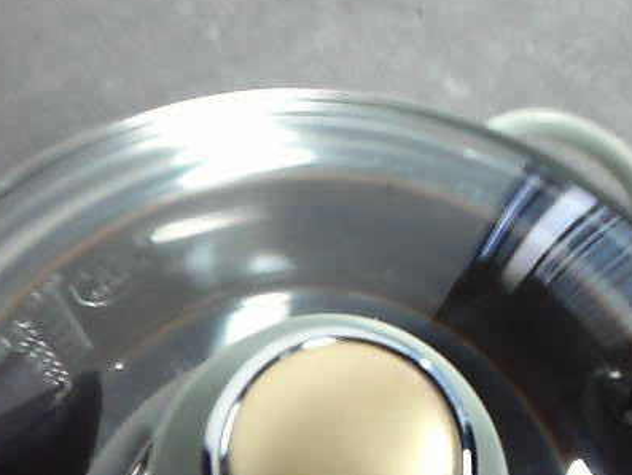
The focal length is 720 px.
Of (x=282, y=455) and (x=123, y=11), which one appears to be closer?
(x=282, y=455)

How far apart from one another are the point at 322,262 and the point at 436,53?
0.228m

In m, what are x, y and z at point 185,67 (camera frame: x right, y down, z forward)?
(-0.072, -0.094, 0.405)

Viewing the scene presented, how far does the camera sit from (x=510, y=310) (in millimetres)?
234

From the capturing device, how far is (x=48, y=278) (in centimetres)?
19.9

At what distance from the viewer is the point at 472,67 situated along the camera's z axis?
1.367 feet

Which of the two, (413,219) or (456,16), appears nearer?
(413,219)

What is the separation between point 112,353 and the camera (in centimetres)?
21.6

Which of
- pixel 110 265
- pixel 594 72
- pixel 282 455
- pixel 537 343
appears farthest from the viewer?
pixel 594 72

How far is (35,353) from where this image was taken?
199mm

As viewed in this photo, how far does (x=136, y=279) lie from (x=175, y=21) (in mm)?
247

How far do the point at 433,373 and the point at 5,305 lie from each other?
0.394 ft

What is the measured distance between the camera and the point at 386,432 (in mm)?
126

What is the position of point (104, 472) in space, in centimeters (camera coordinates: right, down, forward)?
(-6.3, 7.0, 21.8)

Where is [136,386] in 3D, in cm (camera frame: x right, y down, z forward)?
(-5.4, 4.5, 22.0)

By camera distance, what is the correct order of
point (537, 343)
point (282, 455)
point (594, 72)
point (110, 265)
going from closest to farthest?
1. point (282, 455)
2. point (110, 265)
3. point (537, 343)
4. point (594, 72)

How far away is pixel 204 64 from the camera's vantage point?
407 mm

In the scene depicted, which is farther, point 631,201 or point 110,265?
point 631,201

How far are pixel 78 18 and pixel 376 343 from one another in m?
0.348

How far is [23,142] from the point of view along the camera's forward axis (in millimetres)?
375

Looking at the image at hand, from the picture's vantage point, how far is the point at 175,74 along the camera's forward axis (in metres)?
0.402

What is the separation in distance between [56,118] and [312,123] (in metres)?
0.210

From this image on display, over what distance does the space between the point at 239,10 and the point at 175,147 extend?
23.6 centimetres
